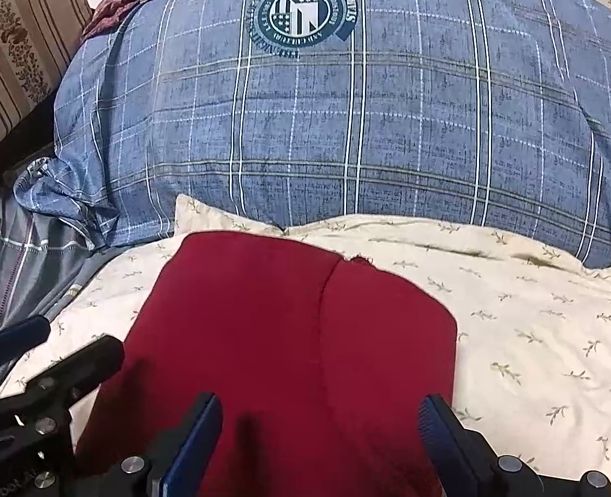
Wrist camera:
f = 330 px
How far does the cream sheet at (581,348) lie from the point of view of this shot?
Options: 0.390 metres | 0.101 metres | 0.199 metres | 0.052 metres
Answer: 0.199 metres
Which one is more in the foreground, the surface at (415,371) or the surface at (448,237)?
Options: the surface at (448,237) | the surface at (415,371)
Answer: the surface at (415,371)
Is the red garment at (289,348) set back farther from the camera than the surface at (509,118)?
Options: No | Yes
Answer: No
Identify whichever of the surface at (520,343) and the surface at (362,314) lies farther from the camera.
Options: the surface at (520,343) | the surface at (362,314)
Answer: the surface at (520,343)
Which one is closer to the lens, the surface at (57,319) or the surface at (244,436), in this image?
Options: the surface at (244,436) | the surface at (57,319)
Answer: the surface at (244,436)
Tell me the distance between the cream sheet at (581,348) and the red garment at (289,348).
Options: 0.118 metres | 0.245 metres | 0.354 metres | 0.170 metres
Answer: 0.245 metres
